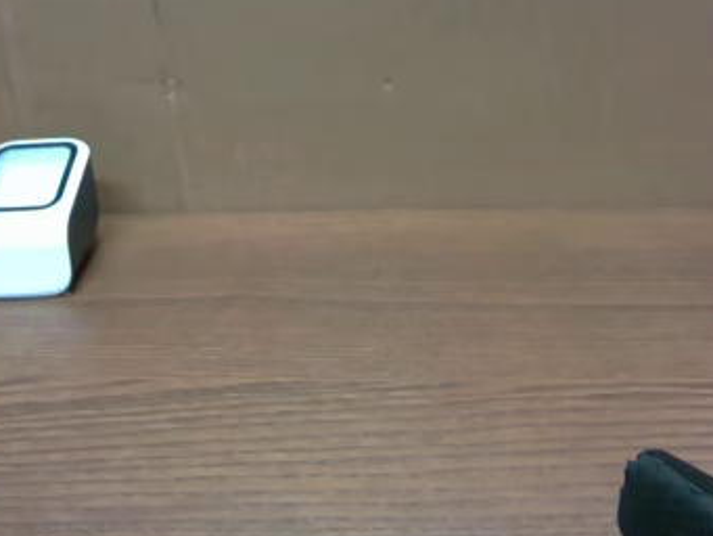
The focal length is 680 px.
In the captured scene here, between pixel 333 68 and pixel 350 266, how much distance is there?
17.6 centimetres

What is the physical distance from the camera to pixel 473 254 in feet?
1.818

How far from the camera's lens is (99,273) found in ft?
1.761

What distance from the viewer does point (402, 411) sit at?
389mm

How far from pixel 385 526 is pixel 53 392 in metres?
0.218

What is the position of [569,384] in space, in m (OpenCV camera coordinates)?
(0.123, 0.067, 0.410)

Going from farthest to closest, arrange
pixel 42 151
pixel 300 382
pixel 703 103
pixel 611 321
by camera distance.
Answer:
pixel 703 103, pixel 42 151, pixel 611 321, pixel 300 382

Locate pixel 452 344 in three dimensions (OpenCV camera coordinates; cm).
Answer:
(6.0, 4.8, 44.5)

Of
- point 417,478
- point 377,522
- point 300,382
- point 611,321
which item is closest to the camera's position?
point 377,522

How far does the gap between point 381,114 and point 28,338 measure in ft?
1.118

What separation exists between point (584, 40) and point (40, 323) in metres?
0.480

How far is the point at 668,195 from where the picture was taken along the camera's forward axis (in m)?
0.627

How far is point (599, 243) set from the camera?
22.45 inches

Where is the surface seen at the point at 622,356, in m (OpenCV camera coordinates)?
(0.162, 0.054, 0.433)

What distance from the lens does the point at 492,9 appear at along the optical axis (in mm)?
554

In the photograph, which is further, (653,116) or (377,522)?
(653,116)

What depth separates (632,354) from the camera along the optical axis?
0.435m

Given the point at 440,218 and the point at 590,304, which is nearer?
the point at 590,304

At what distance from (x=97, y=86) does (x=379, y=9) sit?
0.857 ft

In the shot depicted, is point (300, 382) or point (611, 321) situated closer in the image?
point (300, 382)

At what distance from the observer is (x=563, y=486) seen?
340mm

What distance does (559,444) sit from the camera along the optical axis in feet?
1.197

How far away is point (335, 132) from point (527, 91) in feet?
0.553
